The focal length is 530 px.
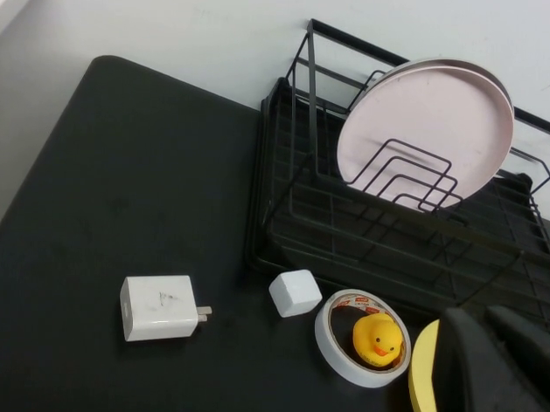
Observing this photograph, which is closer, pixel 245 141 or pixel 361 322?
pixel 361 322

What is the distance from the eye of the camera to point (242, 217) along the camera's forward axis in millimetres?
585

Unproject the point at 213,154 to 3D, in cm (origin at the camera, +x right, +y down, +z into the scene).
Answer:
(-7.5, -6.3, 64.3)

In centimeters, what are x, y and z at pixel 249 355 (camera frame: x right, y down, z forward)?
(-2.2, 13.3, 46.5)

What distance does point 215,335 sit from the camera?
466 millimetres

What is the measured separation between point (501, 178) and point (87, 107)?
62.0cm

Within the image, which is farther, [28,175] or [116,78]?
[116,78]

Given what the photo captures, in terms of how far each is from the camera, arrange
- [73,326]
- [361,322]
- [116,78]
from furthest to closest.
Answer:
[116,78], [361,322], [73,326]

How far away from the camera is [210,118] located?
0.692 m

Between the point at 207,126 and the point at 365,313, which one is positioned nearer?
the point at 365,313

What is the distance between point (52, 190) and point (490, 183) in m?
0.635

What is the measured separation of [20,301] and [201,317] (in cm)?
14.4

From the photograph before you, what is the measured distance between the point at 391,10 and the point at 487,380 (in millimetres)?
660

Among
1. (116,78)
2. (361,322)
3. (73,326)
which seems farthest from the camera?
(116,78)

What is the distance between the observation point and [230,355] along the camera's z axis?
45.8 cm

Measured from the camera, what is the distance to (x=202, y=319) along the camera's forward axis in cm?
46.2

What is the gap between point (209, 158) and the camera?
2.081ft

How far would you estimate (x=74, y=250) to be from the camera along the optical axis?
18.40 inches

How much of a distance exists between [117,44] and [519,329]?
0.707 metres

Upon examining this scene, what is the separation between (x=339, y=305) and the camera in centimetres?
53.7

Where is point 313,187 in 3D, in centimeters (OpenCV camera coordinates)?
(3.4, -1.6, 46.0)

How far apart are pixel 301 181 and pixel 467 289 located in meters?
0.235

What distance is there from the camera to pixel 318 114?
76.9 centimetres
